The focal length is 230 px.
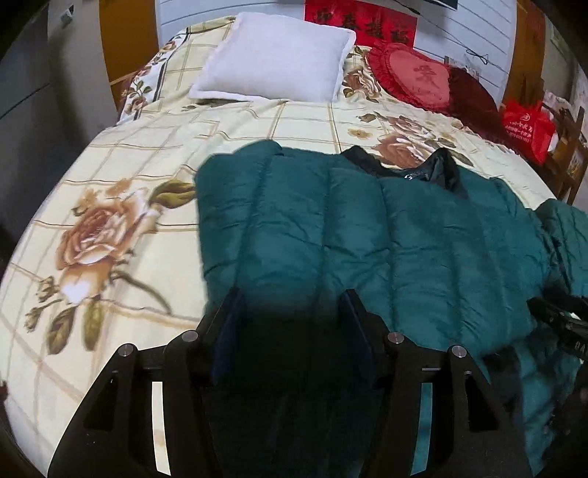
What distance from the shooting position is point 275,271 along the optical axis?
0.124 meters

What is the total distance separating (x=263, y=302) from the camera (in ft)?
0.384

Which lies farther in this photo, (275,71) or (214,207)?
(275,71)

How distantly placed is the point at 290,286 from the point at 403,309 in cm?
6.7

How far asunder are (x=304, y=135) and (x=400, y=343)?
33.9cm

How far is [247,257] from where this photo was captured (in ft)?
0.415

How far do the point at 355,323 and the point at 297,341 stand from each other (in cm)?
3.5

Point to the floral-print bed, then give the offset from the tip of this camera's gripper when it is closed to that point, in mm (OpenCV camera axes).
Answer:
(110, 228), offset (-217, -51, 78)

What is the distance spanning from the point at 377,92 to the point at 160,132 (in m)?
0.720

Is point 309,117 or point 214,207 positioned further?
point 309,117

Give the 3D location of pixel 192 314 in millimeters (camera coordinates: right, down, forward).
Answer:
(-75, 55, 154)

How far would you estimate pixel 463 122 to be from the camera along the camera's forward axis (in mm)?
605

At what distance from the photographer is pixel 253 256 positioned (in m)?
0.126

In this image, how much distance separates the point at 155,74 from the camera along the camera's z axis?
475 millimetres

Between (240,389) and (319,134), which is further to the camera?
(319,134)

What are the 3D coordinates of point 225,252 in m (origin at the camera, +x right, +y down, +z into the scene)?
(-0.039, 0.006, 0.130)

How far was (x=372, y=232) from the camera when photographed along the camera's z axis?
0.457 feet

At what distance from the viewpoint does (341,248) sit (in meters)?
0.134
